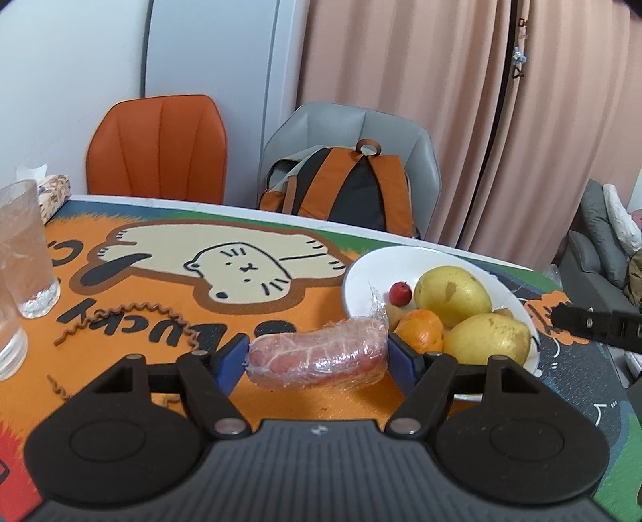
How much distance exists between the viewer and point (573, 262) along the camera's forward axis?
1381mm

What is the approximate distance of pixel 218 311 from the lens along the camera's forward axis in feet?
0.873

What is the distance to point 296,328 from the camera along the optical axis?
264mm

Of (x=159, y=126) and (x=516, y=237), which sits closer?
(x=159, y=126)

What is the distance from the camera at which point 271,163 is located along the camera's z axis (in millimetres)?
732

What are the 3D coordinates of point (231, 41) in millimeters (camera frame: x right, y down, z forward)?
(-284, -741, 742)

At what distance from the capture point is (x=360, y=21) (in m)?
1.019

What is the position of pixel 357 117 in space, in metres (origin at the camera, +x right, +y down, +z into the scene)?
(0.111, -0.420, 0.763)

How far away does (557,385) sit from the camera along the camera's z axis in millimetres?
227

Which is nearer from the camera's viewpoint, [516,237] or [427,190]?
[427,190]

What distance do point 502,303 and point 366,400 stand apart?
19.4 cm

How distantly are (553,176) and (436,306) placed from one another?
5.625 feet

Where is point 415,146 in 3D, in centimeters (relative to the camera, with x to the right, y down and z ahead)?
(25.5, -31.5, 70.6)

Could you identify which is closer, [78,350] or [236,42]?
[78,350]

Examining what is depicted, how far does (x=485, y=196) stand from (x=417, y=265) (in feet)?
4.478

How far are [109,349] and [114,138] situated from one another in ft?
2.776

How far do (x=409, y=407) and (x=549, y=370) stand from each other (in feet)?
1.010

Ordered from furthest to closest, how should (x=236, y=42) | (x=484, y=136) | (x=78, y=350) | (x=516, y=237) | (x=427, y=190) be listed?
(x=516, y=237) → (x=484, y=136) → (x=236, y=42) → (x=427, y=190) → (x=78, y=350)

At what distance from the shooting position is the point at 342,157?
69.1cm

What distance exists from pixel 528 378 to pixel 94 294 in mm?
349

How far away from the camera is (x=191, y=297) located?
0.275m

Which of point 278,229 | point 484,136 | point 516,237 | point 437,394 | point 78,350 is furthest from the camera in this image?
point 516,237

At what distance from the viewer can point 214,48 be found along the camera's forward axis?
753mm
